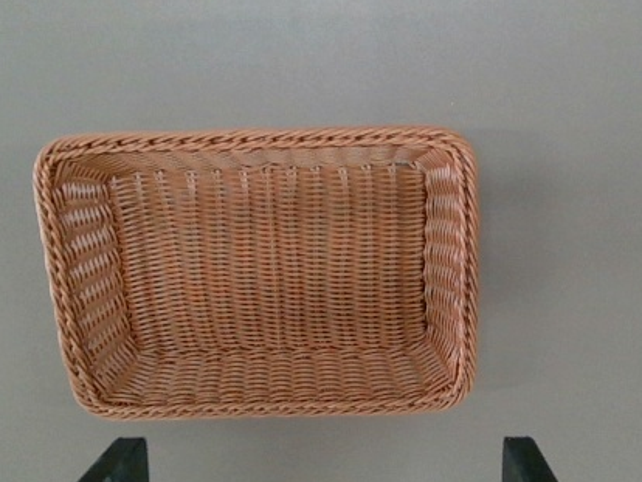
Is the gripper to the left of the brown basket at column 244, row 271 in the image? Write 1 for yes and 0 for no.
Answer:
0
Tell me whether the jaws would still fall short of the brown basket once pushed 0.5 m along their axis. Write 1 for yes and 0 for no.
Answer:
0
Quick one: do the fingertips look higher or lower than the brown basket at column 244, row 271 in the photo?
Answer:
lower
